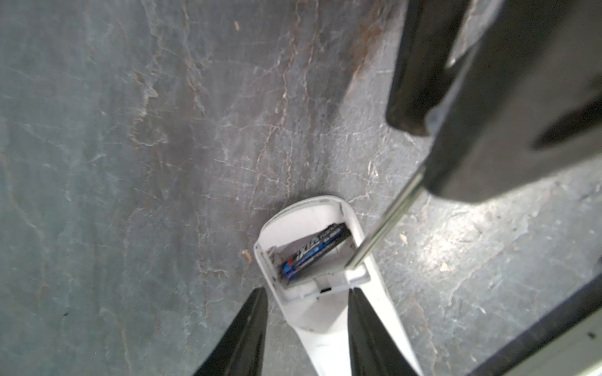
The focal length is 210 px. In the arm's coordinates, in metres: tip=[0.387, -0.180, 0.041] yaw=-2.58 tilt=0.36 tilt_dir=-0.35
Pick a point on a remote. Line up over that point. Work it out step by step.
Remote: pixel (323, 319)
Where the gripper would land: (309, 282)
Gap right in the picture ≈ 0.008 m
Gap up in the picture ≈ -0.016 m
Picture right, in the arm's axes = (cos(yaw), sin(yaw)) = (cos(-2.58), sin(-2.58)) = (-0.846, -0.533)
Picture up, in the arm's axes = (-sin(yaw), cos(yaw)) = (0.533, -0.846)
Move = gap right · picture right + gap up · picture up = 0.008 · (-0.846, -0.533) + (-0.016) · (0.533, -0.846) = (-0.015, 0.009) m
Target = tip + move = (0.387, -0.180) + (-0.015, 0.009) = (0.372, -0.171) m
Length of the move = √((-0.015)² + 0.009²) = 0.017 m
Lined up before moving (within 0.02 m)? 0.017 < 0.02, so yes
